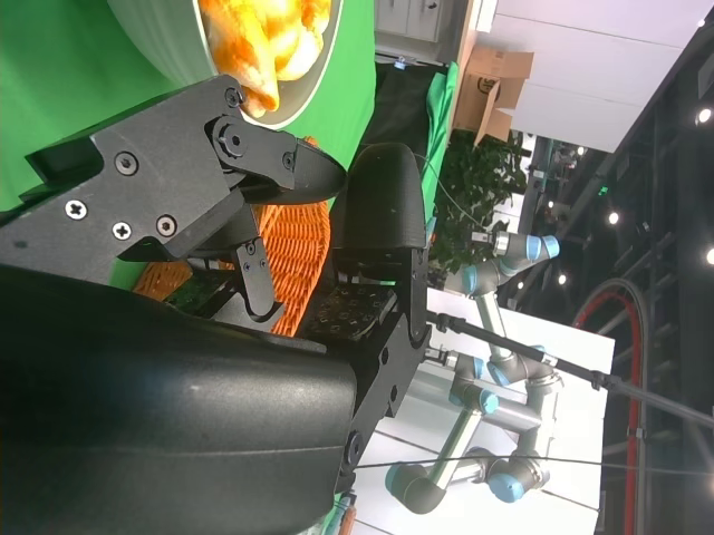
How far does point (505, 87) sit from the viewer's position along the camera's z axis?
2277mm

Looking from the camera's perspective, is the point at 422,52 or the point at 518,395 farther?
the point at 422,52

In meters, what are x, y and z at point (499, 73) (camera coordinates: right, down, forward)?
(0.698, -0.994, 2.210)

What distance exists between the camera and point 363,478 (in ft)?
6.04

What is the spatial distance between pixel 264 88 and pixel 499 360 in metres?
1.66

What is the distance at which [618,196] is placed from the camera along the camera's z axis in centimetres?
504.9

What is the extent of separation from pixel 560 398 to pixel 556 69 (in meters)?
1.75

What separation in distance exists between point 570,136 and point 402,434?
2057 mm

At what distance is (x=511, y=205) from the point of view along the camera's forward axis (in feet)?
15.99

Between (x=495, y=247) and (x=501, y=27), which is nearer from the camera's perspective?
(x=495, y=247)

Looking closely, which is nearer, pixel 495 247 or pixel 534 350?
pixel 534 350

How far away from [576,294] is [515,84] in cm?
406.2

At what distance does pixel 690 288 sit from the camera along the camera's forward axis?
3.63m

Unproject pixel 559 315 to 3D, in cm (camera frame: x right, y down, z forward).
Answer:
(250.6, 63.2, 551.6)

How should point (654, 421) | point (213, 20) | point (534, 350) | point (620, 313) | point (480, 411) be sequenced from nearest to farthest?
point (213, 20), point (534, 350), point (480, 411), point (654, 421), point (620, 313)

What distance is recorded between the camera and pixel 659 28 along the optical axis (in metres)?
2.08

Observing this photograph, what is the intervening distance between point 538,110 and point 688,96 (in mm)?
2839

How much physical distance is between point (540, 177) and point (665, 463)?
3886 mm

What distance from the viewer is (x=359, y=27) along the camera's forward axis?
65.4 centimetres

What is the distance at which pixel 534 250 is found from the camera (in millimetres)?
1307

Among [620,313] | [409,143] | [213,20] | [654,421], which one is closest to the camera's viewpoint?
[213,20]

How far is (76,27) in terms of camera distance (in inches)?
9.02

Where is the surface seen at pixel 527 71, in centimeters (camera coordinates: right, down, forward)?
(83.8, -99.7, 220.1)
